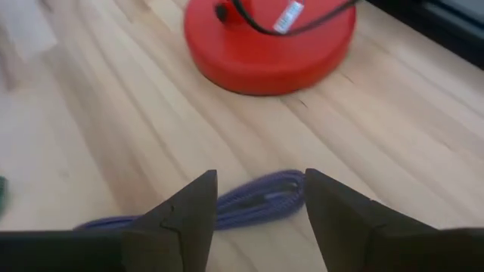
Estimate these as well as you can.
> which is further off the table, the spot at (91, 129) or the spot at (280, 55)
The spot at (280, 55).
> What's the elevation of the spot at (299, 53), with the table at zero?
Approx. 26 millimetres.
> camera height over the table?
Approx. 172 millimetres.
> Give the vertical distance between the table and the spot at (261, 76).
Approx. 20 millimetres.
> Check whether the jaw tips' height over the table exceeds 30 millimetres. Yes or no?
Yes.
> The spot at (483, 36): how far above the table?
Approx. 16 millimetres.
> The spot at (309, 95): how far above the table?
Approx. 0 millimetres.
